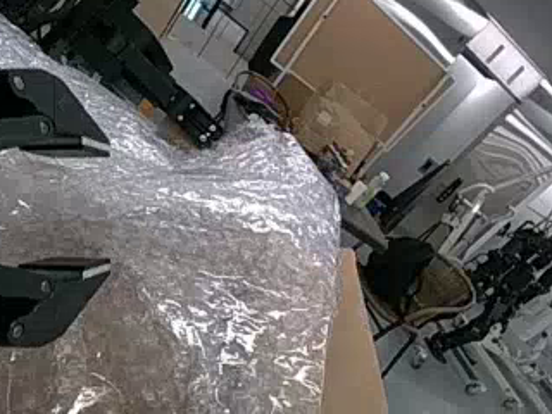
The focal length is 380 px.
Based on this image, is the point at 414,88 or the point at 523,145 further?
the point at 523,145

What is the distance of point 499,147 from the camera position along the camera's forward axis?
446.6 centimetres

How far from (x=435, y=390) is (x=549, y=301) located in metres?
2.50

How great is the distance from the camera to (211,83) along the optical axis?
3.04 meters

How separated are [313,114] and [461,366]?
103.02 inches

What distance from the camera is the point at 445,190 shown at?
454.5cm

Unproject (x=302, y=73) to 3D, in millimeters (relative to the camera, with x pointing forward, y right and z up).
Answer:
(3305, 230, 1181)

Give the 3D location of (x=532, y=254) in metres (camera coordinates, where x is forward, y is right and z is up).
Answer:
(2.621, 1.756, -0.326)

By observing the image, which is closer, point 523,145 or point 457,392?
point 457,392

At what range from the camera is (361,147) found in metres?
1.82

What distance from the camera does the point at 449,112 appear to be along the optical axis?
4923 millimetres

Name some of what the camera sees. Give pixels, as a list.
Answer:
- bubble wrap [235, 283]

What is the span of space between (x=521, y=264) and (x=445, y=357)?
3.340ft

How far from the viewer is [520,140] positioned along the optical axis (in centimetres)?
448.6

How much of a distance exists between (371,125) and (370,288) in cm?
84.1

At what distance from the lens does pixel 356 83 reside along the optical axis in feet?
11.23

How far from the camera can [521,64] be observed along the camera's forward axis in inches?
154.35

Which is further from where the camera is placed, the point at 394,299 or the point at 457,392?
the point at 457,392
